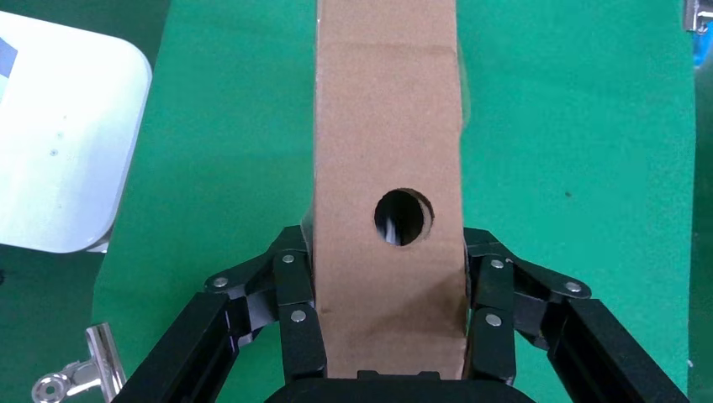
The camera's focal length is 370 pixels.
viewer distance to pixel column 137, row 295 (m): 0.343
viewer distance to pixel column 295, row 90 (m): 0.382
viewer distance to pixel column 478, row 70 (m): 0.414
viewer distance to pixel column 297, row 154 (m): 0.370
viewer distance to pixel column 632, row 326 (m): 0.383
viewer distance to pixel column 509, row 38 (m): 0.421
